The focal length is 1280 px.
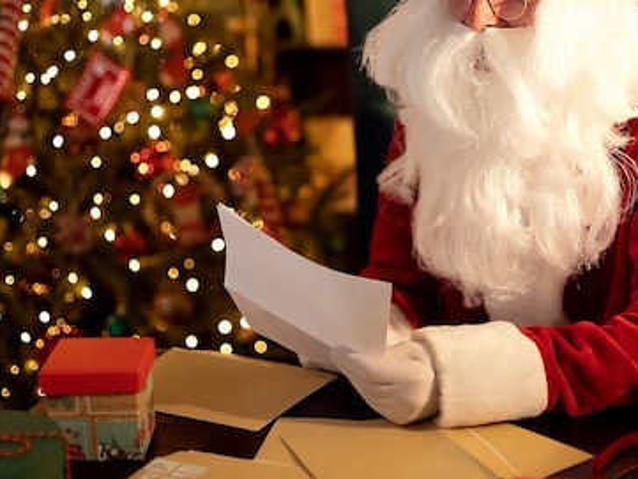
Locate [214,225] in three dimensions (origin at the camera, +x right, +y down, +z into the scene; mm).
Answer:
(-266, -36, 3301)

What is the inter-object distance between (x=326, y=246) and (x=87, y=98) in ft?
4.01

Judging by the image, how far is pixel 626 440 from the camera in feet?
4.68

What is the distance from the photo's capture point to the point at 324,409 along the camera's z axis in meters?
1.58

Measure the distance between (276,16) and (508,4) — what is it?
7.73 feet

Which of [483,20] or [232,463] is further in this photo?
[483,20]

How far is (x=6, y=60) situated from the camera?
9.27ft

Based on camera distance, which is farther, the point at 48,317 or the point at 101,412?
the point at 48,317

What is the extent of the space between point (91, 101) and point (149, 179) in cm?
34

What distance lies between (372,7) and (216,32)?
1.24 m

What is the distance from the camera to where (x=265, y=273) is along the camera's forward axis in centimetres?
159

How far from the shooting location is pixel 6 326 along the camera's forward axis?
3.11 m

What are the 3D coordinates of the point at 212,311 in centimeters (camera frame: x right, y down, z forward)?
(-26, 18, 324)

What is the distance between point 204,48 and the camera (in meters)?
3.27

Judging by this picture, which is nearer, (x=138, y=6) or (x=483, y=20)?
(x=483, y=20)

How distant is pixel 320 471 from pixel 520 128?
61 cm

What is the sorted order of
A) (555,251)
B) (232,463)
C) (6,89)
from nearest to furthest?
(232,463), (555,251), (6,89)

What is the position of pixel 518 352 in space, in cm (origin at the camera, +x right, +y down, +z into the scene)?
(24, 14, 153)

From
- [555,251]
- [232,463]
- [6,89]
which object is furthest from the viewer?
[6,89]

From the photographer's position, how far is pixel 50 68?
119 inches

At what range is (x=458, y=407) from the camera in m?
1.50

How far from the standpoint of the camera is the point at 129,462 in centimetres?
146

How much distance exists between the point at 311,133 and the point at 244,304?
2.89 metres
